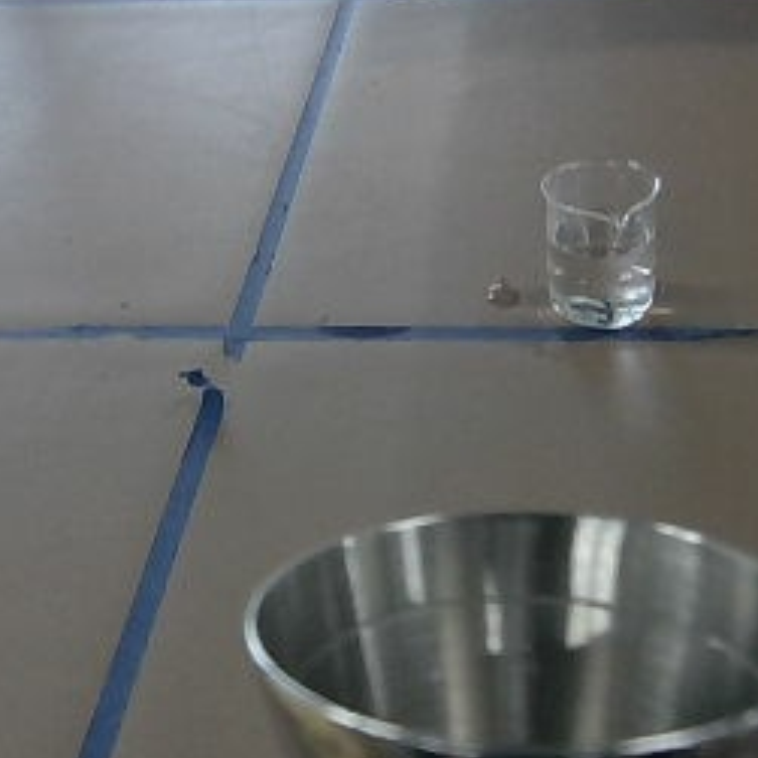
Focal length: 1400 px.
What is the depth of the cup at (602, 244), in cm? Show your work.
Actual size ~ 4.5 cm
Edges: (548, 244), (653, 244)
Apparent size = 653 - 548 = 105 px
Depth = focal length * actual size / apparent size = 1400 * 4.5 / 105 = 60.0 cm
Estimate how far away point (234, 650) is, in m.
0.467
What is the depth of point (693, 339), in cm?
59.9
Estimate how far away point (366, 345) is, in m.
0.609
